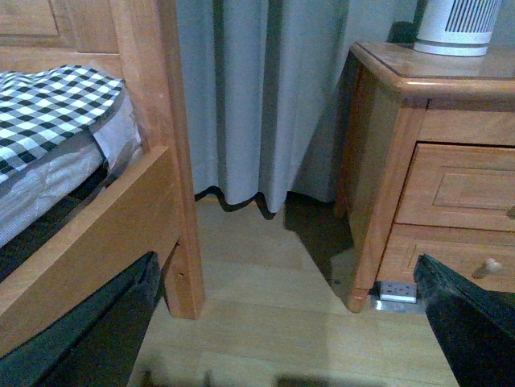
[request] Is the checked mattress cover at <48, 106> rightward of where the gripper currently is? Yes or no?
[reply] No
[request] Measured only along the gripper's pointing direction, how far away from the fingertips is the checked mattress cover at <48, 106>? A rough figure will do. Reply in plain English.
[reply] The approach-axis offset between the TCP and the checked mattress cover at <48, 106> is 0.24 meters.
